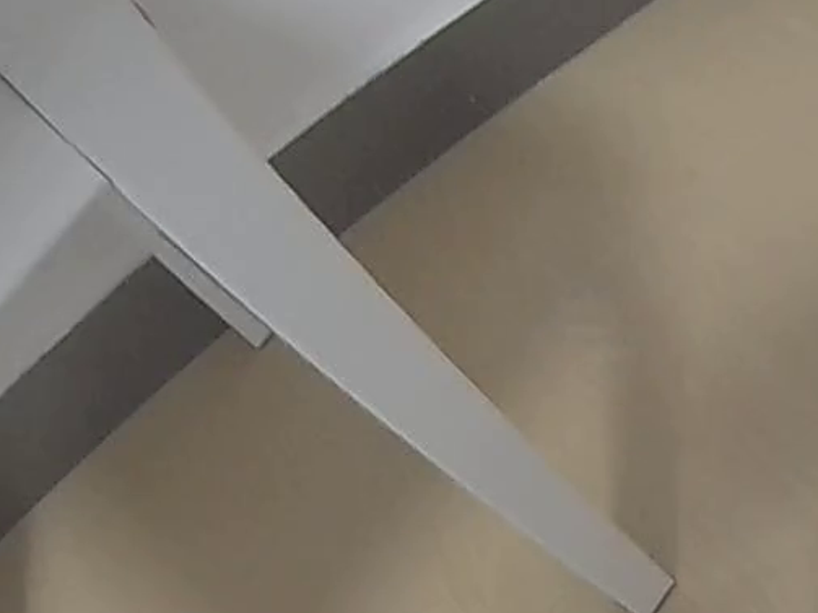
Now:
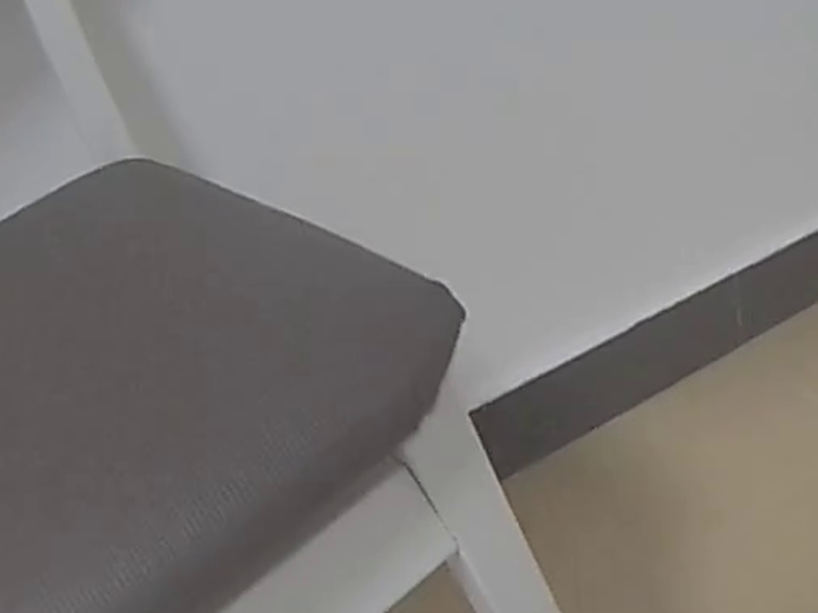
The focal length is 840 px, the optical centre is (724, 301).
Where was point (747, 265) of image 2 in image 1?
out of view
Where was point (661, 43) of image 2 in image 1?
out of view
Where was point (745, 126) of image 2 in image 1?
out of view
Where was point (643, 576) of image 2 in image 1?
[599, 258]
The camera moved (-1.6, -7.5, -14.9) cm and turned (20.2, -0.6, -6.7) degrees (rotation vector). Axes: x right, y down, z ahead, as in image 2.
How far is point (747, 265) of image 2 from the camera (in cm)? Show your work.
In image 1: out of view, so can't triangulate
Depth by eye ≈ 88.1 cm
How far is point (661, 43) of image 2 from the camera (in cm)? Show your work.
In image 1: out of view, so can't triangulate
Depth by eye ≈ 71.1 cm
